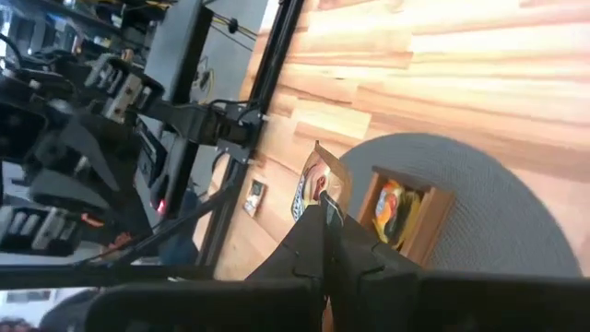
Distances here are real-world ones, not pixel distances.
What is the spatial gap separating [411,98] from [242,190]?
44.1 cm

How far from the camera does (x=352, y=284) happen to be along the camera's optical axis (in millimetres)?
68

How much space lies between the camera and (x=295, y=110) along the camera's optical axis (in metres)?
0.61

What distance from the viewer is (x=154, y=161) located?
1048mm

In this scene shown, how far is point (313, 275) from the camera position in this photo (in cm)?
6.0

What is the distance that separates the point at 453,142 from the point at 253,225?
432 millimetres

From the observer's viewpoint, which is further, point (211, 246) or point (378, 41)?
point (211, 246)

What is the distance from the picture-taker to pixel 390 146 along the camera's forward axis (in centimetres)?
41.0

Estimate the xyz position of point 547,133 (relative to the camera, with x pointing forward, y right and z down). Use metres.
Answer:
(0.278, 0.240, -0.033)

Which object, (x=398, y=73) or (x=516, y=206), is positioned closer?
(x=516, y=206)

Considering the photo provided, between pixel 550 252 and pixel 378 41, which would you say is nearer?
pixel 550 252

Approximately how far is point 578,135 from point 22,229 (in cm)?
48.2

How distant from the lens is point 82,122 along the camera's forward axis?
9.25 inches

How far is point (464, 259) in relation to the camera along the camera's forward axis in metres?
0.31

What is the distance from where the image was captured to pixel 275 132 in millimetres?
655

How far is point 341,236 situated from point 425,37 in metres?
0.41

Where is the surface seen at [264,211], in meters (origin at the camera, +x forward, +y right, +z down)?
(0.625, -0.059, 0.091)
